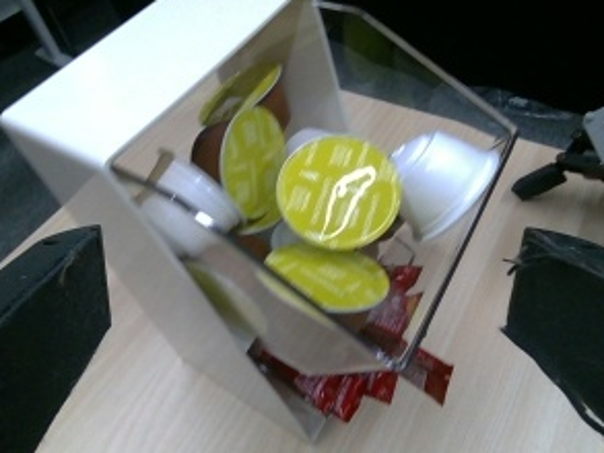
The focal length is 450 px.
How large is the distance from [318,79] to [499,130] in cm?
9.6

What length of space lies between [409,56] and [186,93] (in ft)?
0.35

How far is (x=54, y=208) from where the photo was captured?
135.7 cm

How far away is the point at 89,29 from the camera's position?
2.04 m

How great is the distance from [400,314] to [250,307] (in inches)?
4.18

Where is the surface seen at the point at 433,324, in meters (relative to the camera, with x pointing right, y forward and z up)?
(0.106, 0.370, -0.079)

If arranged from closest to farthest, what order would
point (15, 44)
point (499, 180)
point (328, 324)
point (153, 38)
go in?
point (328, 324) < point (153, 38) < point (499, 180) < point (15, 44)

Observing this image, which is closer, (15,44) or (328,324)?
(328,324)

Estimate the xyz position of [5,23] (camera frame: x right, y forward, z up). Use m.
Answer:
(-1.344, 1.908, 0.921)

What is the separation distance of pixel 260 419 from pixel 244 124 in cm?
22.9

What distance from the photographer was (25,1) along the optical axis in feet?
5.54

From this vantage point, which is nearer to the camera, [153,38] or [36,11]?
[153,38]

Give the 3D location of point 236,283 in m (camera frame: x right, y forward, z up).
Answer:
(-0.026, 0.173, -0.022)

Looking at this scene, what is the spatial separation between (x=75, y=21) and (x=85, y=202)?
240.3 cm

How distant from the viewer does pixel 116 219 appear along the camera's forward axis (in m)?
0.17

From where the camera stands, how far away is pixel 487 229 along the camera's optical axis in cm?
42.2

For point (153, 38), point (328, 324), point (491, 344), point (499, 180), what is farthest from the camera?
point (499, 180)

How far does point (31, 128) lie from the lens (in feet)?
0.52

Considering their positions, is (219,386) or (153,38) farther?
(219,386)

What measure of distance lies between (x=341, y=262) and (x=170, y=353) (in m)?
0.23

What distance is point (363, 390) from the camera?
0.25 meters

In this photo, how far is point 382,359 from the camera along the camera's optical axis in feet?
0.49

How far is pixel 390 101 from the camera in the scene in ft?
0.79
